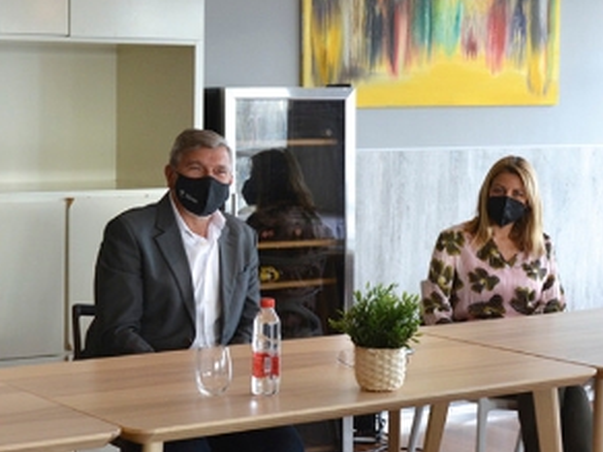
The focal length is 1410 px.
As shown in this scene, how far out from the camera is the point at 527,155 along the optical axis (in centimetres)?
660

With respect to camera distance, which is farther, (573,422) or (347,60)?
(347,60)

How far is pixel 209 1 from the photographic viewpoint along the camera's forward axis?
5.48 metres

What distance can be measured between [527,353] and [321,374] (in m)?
0.64

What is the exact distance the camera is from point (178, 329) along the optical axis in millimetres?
3907

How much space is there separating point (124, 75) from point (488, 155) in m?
2.04

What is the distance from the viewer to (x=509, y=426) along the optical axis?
20.0ft

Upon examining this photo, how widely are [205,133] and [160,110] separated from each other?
101cm

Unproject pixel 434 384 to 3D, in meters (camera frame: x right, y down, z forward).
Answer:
(0.30, 0.37, 3.30)

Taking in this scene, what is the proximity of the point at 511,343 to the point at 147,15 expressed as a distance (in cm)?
166

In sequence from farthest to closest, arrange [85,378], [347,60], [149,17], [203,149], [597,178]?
[597,178] > [347,60] > [149,17] > [203,149] > [85,378]

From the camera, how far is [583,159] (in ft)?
22.5

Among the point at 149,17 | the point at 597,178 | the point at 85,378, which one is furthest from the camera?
the point at 597,178

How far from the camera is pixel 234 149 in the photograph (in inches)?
196

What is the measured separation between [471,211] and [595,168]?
2.91 ft

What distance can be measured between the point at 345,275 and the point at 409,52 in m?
1.23

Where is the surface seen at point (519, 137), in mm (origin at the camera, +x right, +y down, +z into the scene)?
(981, -402, 6574)

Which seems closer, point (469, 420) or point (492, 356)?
point (492, 356)

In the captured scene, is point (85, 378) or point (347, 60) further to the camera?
point (347, 60)

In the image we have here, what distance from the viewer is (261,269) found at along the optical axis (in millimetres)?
5153

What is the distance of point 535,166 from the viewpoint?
21.8ft

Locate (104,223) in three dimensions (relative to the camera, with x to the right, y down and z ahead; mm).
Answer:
(-652, -8, 4629)

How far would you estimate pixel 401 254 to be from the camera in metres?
6.19
